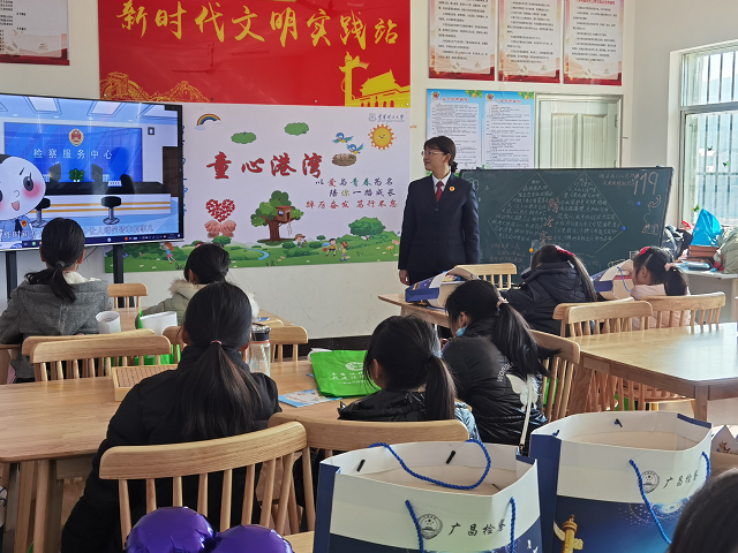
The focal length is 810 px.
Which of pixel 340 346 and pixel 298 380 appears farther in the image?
pixel 340 346

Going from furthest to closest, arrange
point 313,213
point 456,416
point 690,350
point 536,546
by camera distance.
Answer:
1. point 313,213
2. point 690,350
3. point 456,416
4. point 536,546

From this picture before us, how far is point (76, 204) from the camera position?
15.8ft

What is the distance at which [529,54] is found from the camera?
652 cm

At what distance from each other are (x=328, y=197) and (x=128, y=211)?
1493 mm

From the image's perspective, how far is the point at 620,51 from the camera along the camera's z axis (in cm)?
692

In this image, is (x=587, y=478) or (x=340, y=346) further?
(x=340, y=346)

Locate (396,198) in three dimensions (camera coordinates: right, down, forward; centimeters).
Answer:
(20, -59, 616)

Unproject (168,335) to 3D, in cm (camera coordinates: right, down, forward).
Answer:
(-67, 20, 267)

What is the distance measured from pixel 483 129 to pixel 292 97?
1586mm

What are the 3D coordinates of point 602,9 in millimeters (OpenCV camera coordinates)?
(1896, -2182, 6796)

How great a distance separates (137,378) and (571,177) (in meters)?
4.23

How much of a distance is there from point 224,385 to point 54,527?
2.55 ft

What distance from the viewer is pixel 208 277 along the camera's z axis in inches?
121

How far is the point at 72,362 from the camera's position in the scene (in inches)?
101

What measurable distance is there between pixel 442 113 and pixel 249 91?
1.53 metres

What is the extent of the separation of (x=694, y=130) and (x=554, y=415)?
4.55 meters

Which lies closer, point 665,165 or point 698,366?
point 698,366

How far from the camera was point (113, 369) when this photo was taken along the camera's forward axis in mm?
2418

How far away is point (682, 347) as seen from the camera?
3140mm

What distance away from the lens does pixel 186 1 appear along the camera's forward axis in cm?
534

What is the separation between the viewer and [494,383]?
2461 mm

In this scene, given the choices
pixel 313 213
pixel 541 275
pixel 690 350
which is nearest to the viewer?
pixel 690 350
